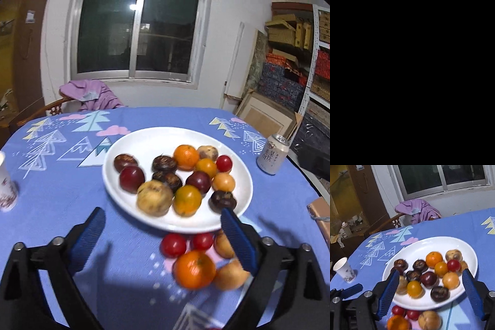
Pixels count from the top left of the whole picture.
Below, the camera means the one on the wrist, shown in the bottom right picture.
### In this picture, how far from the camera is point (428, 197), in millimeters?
1303 millimeters.

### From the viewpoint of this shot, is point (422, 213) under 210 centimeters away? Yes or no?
Yes.

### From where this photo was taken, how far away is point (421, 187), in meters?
1.366 meters.

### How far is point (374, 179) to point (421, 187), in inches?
24.8 inches.

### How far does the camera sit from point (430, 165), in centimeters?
115.3 centimeters.

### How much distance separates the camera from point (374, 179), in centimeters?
127.6 centimeters.

